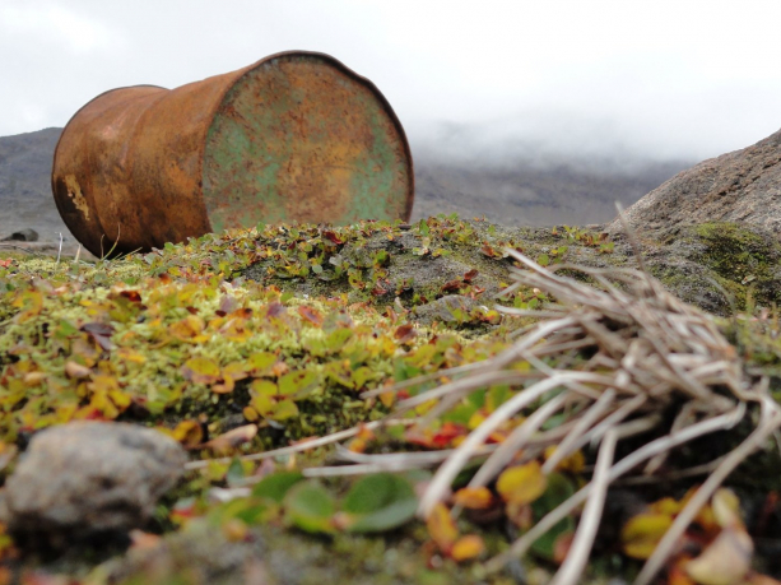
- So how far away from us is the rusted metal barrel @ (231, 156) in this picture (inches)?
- around 69.0 inches
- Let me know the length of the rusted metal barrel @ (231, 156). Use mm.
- around 1020 millimeters
